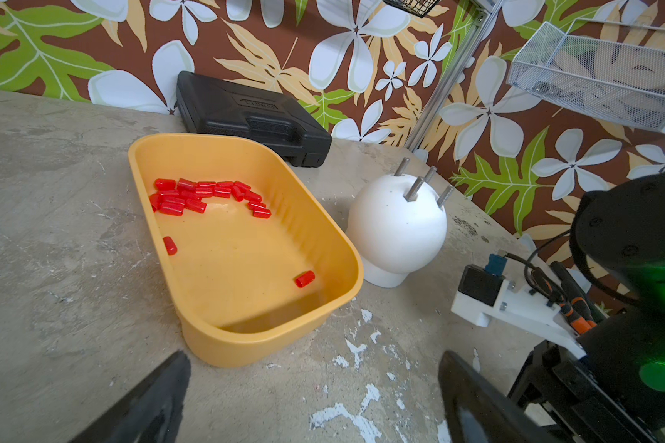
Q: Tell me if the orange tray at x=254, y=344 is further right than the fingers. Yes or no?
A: No
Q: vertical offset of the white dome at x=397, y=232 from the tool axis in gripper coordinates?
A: The gripper's vertical error to the white dome at x=397, y=232, expressed in its own frame, is 4.8 cm down.
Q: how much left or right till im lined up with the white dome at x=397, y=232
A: The TCP must translate sideways to align with the white dome at x=397, y=232, by 8.5 cm to the right.
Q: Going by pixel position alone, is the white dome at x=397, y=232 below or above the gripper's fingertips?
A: The white dome at x=397, y=232 appears above the gripper's fingertips in the photo.
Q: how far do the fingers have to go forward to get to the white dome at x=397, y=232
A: Along the gripper's pointing direction, the white dome at x=397, y=232 lies ahead of the fingertips by 17.9 cm.
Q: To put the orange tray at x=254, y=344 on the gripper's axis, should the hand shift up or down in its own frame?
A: In gripper coordinates, the vertical direction toward the orange tray at x=254, y=344 is down.
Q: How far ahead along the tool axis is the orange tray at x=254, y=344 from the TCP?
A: To be level with the orange tray at x=254, y=344, the gripper must still advance 4.7 cm.
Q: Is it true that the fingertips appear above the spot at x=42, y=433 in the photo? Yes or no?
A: Yes.
